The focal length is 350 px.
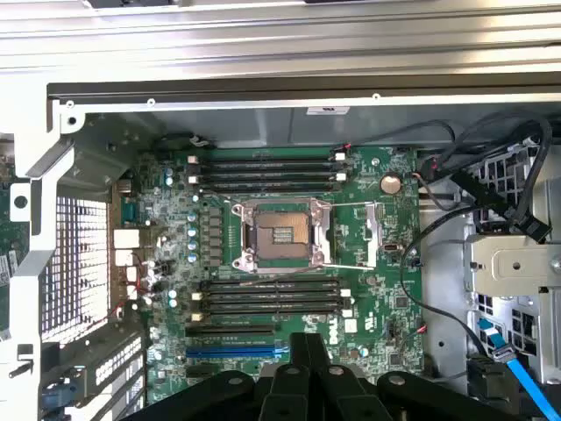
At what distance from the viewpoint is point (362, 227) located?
0.36 meters

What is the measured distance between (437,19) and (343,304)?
32.6 centimetres

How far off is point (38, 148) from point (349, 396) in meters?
0.23

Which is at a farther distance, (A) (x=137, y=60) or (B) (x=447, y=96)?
(A) (x=137, y=60)

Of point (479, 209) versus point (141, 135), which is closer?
point (141, 135)

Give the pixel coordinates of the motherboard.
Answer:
(368, 262)

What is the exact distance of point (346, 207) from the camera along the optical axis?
35.9 cm

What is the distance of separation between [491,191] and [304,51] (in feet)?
0.79

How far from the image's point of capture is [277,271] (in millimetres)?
355

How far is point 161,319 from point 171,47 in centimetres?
29.6

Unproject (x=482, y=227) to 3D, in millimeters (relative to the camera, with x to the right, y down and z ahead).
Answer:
(203, 13, 343)

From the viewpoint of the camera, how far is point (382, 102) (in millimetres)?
211

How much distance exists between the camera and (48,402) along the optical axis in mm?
225

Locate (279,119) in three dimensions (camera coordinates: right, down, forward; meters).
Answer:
(-0.001, -0.074, 0.270)

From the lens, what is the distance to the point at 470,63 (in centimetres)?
37.2

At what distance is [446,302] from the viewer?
368 mm

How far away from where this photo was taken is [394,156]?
0.36 meters

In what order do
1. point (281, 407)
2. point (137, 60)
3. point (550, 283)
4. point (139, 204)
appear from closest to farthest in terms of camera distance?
point (281, 407)
point (550, 283)
point (139, 204)
point (137, 60)
